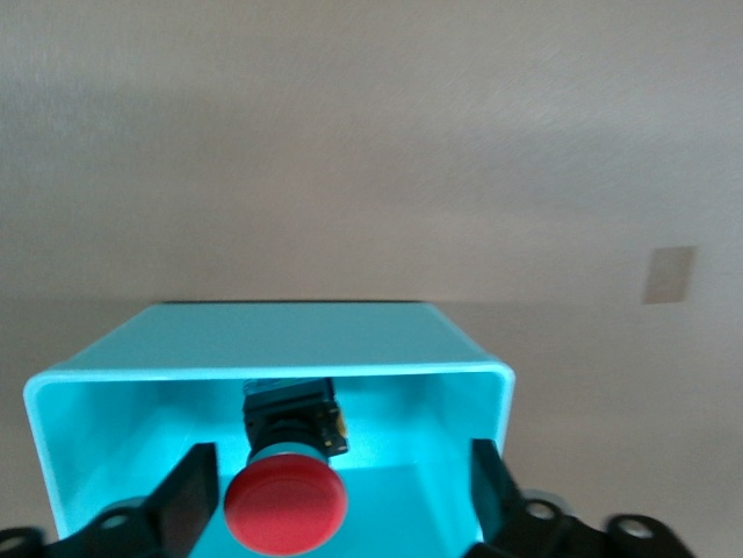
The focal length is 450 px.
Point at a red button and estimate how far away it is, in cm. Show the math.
Location: (287, 500)
Opposite edges: (224, 504), (346, 504)
Span in the image = 346 - 224 = 122 px
Real span ≈ 3.8 cm
Depth = focal length * real span / span in the image = 450 * 3.8 / 122 = 14.0 cm
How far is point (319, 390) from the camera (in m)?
0.184
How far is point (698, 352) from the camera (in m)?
0.241
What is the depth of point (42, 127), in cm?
16.7
